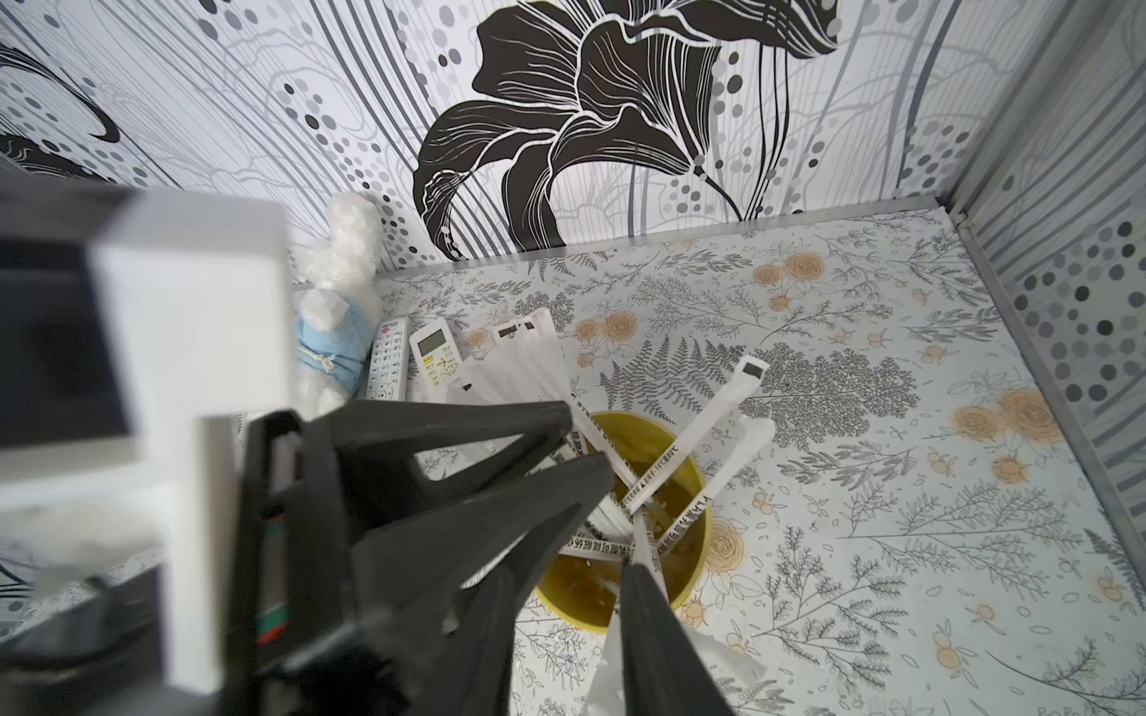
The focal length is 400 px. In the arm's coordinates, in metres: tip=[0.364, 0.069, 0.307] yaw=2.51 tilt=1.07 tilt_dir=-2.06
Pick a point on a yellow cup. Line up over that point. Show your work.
Yellow cup: at (650, 438)
Spot straight below the gripper: (656, 631)
Gap right in the image ≈ 0.018 m
Gap up in the image ≈ 0.094 m
Image right, in the arm's axes = (cos(yaw), sin(yaw)) = (cos(2.51), sin(2.51)) = (-0.807, 0.590)
Image up, in the arm's axes = (-sin(yaw), cos(yaw)) = (-0.590, -0.807)
Move = gap right * image right + gap up * image up = 0.018 * (-0.807, 0.590) + 0.094 * (-0.590, -0.807) = (-0.070, -0.065) m
Goal = tip + move = (0.364, 0.069) + (-0.070, -0.065) = (0.294, 0.004) m
Length of the move = sqrt((-0.070)^2 + (-0.065)^2) = 0.096 m
Lined up before moving (within 0.02 m)? 0.096 >= 0.02, so no
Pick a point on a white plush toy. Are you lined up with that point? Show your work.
White plush toy: at (340, 306)
Spot straight below the gripper: (656, 631)
Gap right in the image ≈ -0.301 m
Gap up in the image ≈ 0.276 m
Image right, in the arm's axes = (cos(yaw), sin(yaw)) = (cos(2.51), sin(2.51)) = (-0.807, 0.590)
Image up, in the arm's axes = (-sin(yaw), cos(yaw)) = (-0.590, -0.807)
Move = gap right * image right + gap up * image up = -0.301 * (-0.807, 0.590) + 0.276 * (-0.590, -0.807) = (0.080, -0.400) m
Goal = tip + move = (0.364, 0.069) + (0.080, -0.400) = (0.444, -0.331) m
Length of the move = sqrt(0.080^2 + (-0.400)^2) = 0.408 m
Lined up (within 0.02 m)? 0.408 >= 0.02, so no
